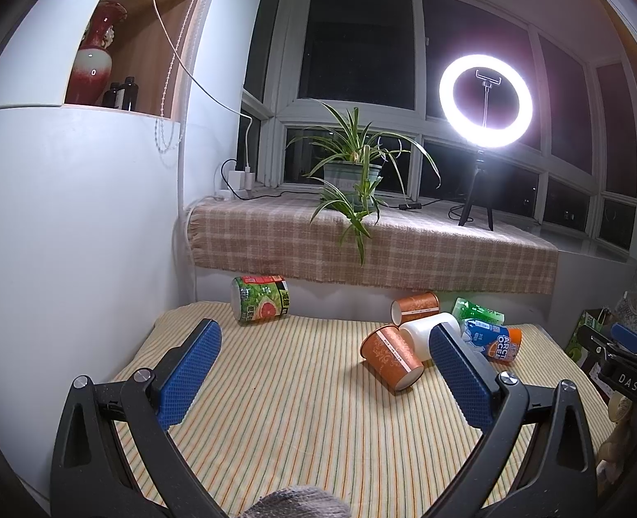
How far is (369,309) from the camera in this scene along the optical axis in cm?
53.2

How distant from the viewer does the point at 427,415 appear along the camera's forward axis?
0.267 meters

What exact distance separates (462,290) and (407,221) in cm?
20.3

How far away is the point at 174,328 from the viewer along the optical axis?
1.311 ft

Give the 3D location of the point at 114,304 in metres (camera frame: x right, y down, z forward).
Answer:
(-0.349, 0.081, 0.322)

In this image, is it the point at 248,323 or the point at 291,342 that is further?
the point at 248,323

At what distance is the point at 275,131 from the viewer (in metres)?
1.096

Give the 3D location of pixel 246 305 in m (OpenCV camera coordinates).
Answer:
(-0.126, 0.081, 0.422)

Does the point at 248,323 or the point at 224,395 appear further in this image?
the point at 248,323

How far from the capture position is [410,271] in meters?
0.491

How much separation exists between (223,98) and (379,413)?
789mm

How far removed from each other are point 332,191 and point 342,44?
3.664 feet

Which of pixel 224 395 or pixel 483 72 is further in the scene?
pixel 483 72

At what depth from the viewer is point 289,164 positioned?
1.206m

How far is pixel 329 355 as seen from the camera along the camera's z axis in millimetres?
390

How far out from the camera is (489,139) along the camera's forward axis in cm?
46.9

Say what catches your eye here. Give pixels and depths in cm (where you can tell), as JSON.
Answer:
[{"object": "white wall", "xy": [76, 238]}, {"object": "checked cloth", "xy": [375, 246], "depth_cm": 48.5}, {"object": "striped cloth table", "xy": [302, 402], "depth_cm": 29.4}, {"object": "orange cup", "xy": [391, 357], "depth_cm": 31.7}, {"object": "potted plant", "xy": [355, 181]}, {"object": "grapefruit-print cup", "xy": [261, 299], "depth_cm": 43.6}]

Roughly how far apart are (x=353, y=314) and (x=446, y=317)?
0.696 feet
